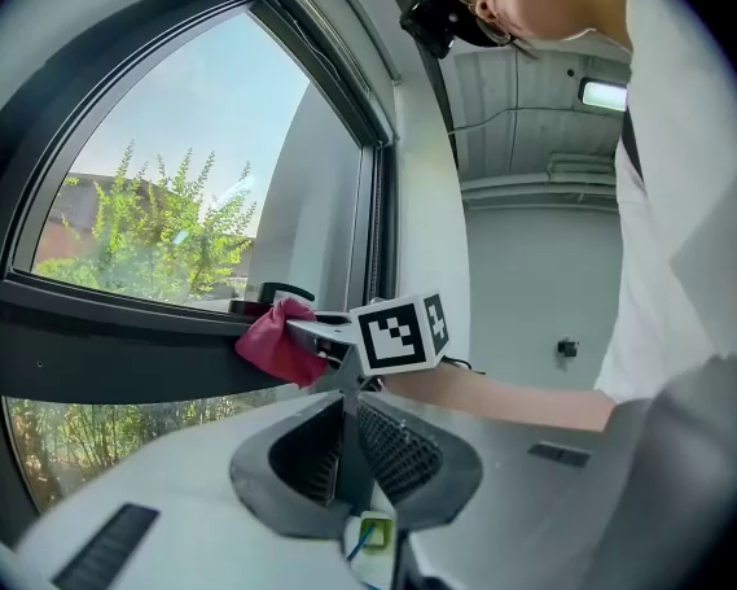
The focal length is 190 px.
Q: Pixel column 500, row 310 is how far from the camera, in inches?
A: It's about 73.5 inches away.
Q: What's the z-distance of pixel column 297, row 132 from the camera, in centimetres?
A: About 119.9 centimetres from the camera.
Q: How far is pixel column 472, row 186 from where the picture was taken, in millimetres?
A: Somewhere near 1688 millimetres.
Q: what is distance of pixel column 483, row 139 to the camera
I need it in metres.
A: Roughly 1.442 metres.
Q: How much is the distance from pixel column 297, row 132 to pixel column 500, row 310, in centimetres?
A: It's about 249.4 centimetres.
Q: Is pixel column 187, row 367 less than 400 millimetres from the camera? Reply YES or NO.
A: YES
